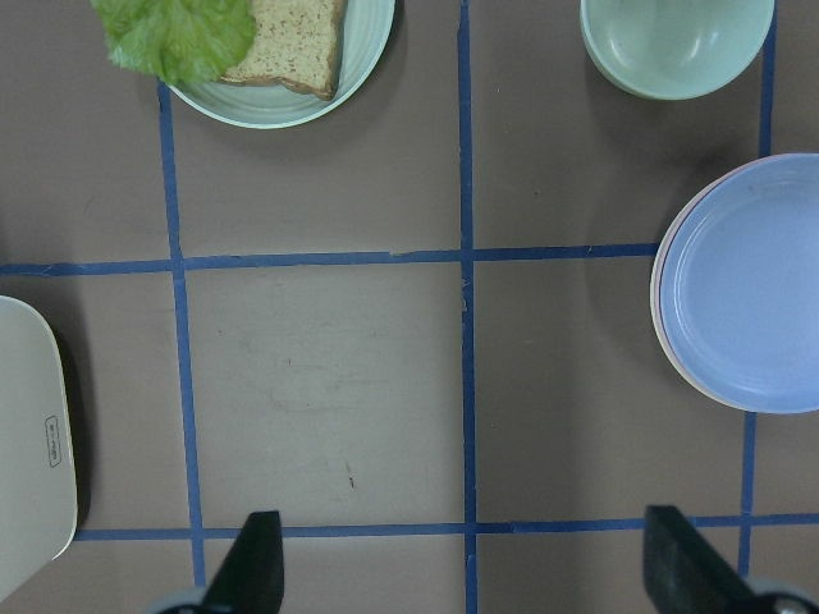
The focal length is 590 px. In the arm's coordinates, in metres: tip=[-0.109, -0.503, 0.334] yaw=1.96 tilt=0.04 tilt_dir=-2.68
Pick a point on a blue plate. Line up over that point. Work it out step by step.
Blue plate: at (740, 269)
Going straight down, the gripper lands at: (432, 345)
Gap right in the image ~ 0.253 m
Gap up in the image ~ 0.060 m
Image right, in the arm's axes = (cos(yaw), sin(yaw)) = (cos(1.96), sin(1.96)) = (-0.379, 0.925)
Image up, in the arm's axes = (-sin(yaw), cos(yaw)) = (-0.925, -0.379)
Move = gap right * image right + gap up * image up = 0.253 * (-0.379, 0.925) + 0.060 * (-0.925, -0.379) = (-0.151, 0.211) m
New position = tip + move = (-0.109, -0.503) + (-0.151, 0.211) = (-0.260, -0.292) m
Length of the move = sqrt((-0.151)**2 + 0.211**2) = 0.259 m
Already lined up (within 0.02 m)? 0.259 >= 0.02, so no
